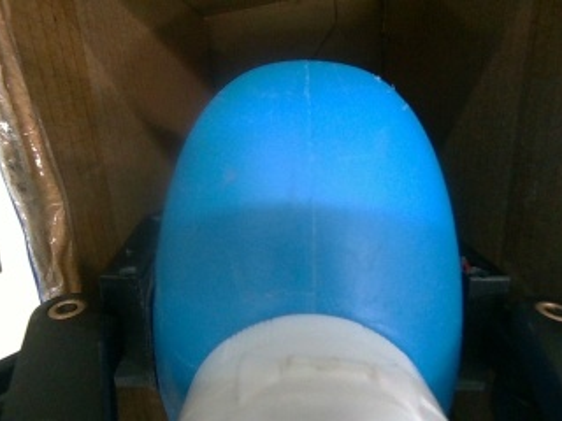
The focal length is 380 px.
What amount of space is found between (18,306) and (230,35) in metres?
0.282

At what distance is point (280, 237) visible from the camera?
65 mm

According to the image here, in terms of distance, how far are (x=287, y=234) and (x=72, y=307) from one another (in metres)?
0.041

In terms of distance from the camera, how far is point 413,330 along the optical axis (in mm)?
66

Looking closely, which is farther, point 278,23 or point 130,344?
point 278,23

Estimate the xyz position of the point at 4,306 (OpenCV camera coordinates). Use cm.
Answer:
(-23.9, 8.3, 30.6)

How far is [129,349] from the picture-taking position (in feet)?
0.233

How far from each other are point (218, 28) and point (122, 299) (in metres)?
0.197

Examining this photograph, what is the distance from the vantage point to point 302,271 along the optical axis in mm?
64

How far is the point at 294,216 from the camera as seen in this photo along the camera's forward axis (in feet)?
0.214

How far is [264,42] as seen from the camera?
0.226m

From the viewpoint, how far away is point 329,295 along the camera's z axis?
0.208 ft

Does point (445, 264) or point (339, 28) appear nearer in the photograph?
point (445, 264)

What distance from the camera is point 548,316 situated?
66mm

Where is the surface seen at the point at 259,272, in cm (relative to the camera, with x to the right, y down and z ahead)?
(-0.4, 1.1, 6.4)

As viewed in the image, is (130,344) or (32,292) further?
(32,292)

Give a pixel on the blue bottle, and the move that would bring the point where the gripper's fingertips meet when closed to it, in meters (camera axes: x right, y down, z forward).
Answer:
(309, 237), offset (0.005, -0.002, -0.048)

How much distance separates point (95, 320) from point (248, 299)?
26 mm
